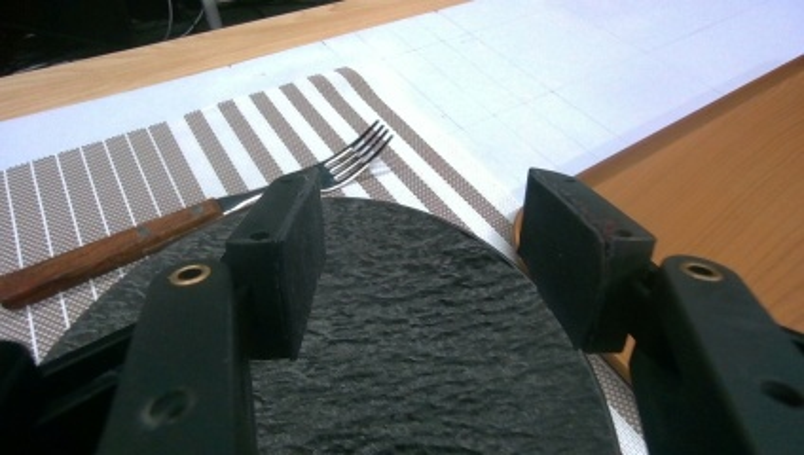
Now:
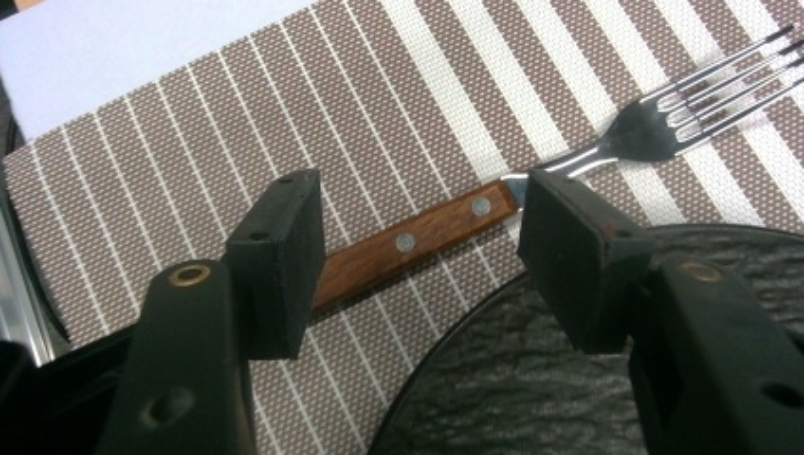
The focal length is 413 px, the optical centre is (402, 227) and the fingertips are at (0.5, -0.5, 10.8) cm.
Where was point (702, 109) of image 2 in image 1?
[351, 165]
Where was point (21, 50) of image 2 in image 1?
out of view
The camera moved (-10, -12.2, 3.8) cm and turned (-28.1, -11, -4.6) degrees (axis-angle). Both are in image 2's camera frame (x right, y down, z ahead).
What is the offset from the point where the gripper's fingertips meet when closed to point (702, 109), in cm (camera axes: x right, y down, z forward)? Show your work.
Match in image 1: (351, 165)
Lens distortion: small
Corrected for the turn = (351, 165) rotated by (28.1, 11, 4.6) degrees = (446, -81)
Parallax in x = 446 - 702 = -256 px
Pixels from centre = 446 - 402 = 44 px
Depth = (focal length * move right - pixels from centre * move ahead) / parallax = (413 * (-10) - 44 * 3.8) / (-256) = (-4130 - 167.2) / (-256) = -4297.2 / (-256) = 16.8 cm
Right of the camera: about 12.4 cm
Down from the camera: about -4.9 cm
Offset = (right, down, depth) - fingertips = (12.4, -4.9, 16.8) - (0.5, -0.5, 10.8) = (11.9, -4.4, 6.0) cm
If I closed now, would that point be between the fingertips? no
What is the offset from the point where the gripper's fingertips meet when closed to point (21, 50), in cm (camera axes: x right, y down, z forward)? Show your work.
Match in image 1: out of view, so can't triangulate
Depth by eye: about 20.7 cm
Right of the camera: about -19.2 cm
Down from the camera: about -9.0 cm
Offset = (right, down, depth) - fingertips = (-19.2, -9.0, 20.7) - (0.5, -0.5, 10.8) = (-19.7, -8.5, 9.9) cm
If I closed now, would that point be between the fingertips? no
